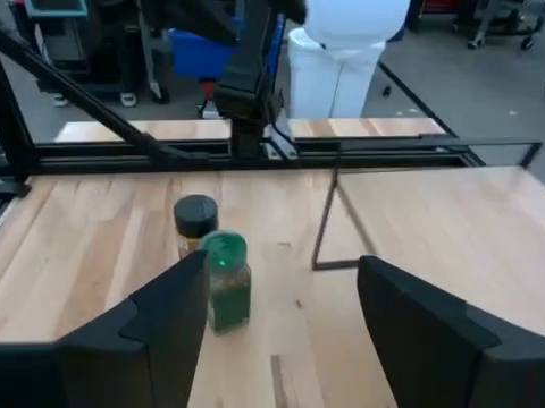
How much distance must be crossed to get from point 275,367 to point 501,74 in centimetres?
362.9

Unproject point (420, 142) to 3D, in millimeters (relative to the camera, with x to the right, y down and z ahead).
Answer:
(266, -111, 680)

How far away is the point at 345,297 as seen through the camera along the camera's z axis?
0.427m

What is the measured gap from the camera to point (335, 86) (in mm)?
1790

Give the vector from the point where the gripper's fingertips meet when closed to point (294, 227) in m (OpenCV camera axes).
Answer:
(0.026, 0.013, 0.407)

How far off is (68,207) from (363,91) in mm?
1636

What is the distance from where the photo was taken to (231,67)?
0.528m

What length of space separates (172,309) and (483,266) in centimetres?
27.0

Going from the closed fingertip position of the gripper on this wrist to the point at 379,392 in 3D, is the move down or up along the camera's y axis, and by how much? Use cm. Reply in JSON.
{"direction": "down", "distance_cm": 15.6}

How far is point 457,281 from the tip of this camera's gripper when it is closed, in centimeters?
20.1

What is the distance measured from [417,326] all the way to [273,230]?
433 millimetres

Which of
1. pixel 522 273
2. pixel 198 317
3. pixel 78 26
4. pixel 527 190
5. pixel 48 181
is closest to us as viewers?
pixel 198 317

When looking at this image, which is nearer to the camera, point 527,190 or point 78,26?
point 527,190

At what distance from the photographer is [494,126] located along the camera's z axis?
2.438m

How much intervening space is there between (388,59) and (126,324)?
3.746 metres

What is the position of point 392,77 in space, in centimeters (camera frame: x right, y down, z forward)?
(89.0, -94.6, 280.8)

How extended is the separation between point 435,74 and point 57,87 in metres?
3.237

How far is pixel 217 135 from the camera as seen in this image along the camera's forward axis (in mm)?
709

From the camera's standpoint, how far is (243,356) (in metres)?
0.363

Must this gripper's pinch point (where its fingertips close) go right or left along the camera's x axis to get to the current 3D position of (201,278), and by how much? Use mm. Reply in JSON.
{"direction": "left", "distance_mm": 22}

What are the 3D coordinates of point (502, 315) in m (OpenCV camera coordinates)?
(0.148, 0.072, 0.244)

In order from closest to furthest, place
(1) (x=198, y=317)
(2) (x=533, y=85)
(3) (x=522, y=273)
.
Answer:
(1) (x=198, y=317) → (3) (x=522, y=273) → (2) (x=533, y=85)

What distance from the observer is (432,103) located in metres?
2.656

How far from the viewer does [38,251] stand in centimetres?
45.5

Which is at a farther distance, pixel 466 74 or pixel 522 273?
pixel 466 74

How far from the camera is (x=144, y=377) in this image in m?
0.057

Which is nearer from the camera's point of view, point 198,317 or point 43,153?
point 198,317
